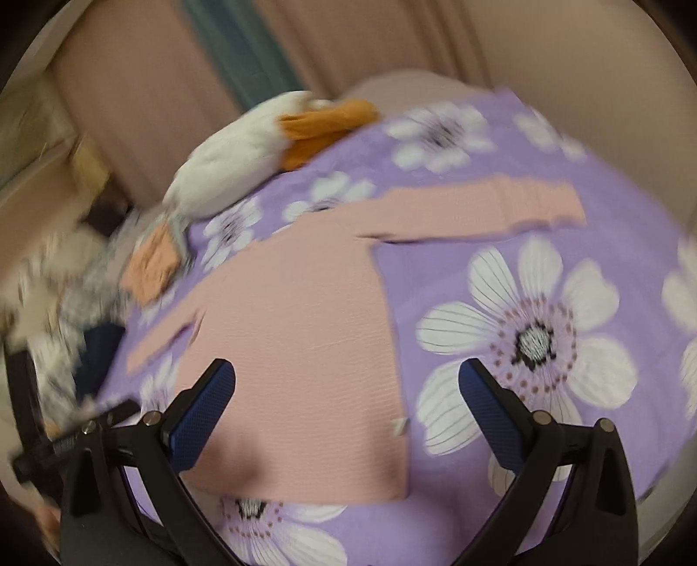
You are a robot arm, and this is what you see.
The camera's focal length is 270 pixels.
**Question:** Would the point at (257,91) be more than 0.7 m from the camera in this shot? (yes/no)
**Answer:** Yes.

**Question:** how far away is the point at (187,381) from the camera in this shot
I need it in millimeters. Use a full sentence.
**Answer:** Measured from the camera, the point at (187,381) is 385 mm away.

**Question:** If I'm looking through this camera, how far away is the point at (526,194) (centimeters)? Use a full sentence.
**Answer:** The estimated depth of the point at (526,194) from the camera is 33.2 cm.

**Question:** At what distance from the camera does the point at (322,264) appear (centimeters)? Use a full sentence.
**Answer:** The estimated depth of the point at (322,264) from the camera is 42.7 cm.

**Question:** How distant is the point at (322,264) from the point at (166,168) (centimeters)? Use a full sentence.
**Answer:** As the crow flies, the point at (166,168) to the point at (322,264) is 159.6 cm.

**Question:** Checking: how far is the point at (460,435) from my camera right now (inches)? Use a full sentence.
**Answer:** The point at (460,435) has a depth from the camera of 7.7 in.

